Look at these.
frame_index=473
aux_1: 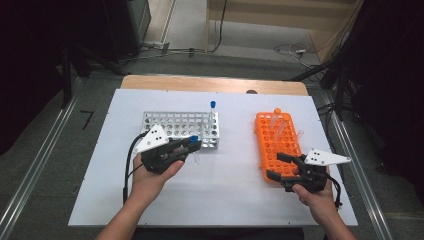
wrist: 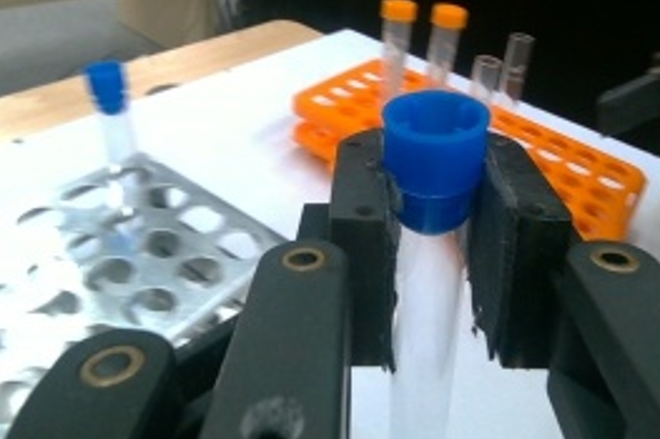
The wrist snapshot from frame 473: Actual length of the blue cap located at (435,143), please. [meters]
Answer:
0.027
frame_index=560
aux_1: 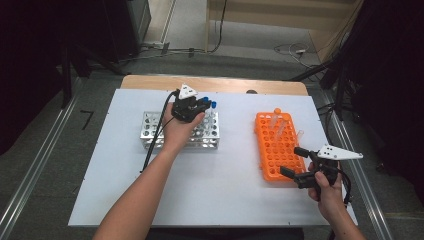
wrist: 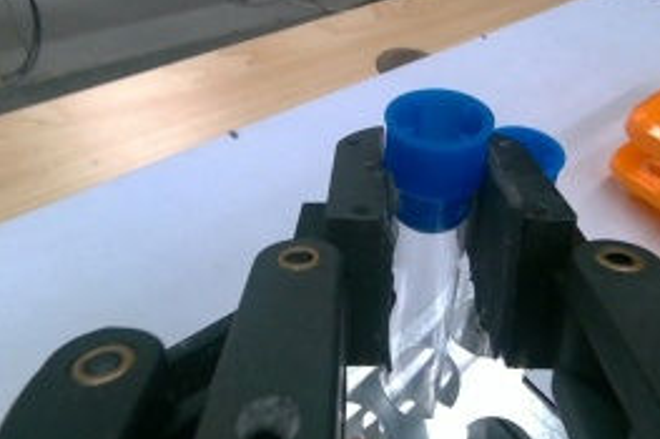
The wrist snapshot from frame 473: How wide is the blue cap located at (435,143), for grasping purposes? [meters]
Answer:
0.017
